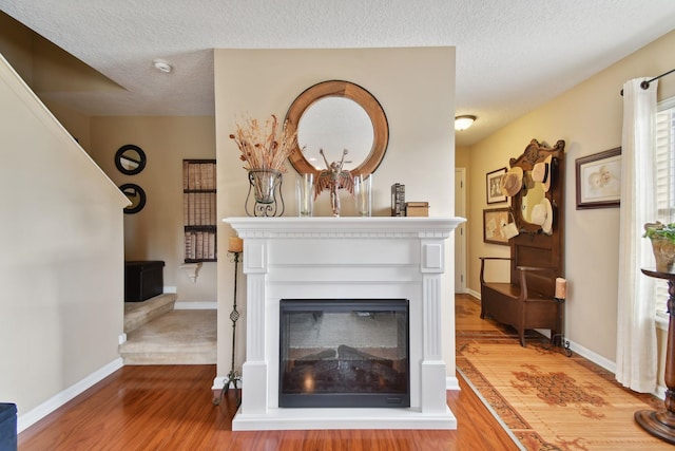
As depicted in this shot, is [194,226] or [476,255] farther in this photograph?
[476,255]

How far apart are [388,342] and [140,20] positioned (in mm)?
2638

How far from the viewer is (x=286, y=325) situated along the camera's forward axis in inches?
73.7

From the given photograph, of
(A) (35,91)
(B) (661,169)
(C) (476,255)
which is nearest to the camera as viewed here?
(B) (661,169)

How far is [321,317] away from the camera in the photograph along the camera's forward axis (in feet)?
6.19

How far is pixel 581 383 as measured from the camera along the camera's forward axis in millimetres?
2164

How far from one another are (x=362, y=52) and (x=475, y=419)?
2644 mm

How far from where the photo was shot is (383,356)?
1.88 m

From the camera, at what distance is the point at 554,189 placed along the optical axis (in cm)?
290

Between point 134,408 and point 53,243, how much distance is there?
124cm

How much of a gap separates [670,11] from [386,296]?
8.21 feet

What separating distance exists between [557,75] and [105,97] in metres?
4.41

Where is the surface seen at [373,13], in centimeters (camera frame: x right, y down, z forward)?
(23, -133, 178)

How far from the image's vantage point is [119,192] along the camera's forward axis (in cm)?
253

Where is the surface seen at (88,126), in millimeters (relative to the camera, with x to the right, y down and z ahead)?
(-3069, -1220, 3484)

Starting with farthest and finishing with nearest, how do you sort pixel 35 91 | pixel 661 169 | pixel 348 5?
pixel 35 91 → pixel 661 169 → pixel 348 5

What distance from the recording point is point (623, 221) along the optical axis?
2.08 meters

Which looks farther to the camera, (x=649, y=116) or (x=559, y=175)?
(x=559, y=175)

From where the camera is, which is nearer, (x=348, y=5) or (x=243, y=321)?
(x=348, y=5)

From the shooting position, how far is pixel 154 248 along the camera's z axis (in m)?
3.54

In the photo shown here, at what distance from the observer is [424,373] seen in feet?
5.83

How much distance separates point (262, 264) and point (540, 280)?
9.86 ft

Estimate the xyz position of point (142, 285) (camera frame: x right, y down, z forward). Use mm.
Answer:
(-2151, 665, 3131)
